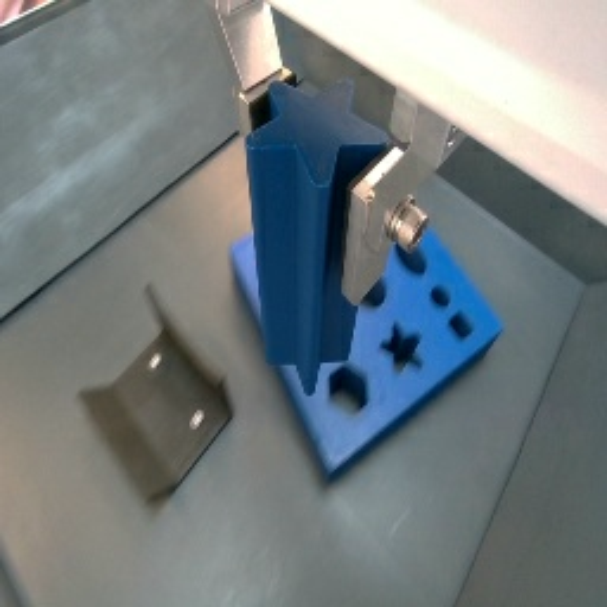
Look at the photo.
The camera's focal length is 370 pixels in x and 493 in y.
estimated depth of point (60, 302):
46 cm
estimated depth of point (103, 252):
50 cm
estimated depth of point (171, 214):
53 cm
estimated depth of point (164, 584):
34 cm
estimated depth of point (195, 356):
37 cm
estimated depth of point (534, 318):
47 cm
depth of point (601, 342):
42 cm
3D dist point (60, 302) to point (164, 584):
29 cm
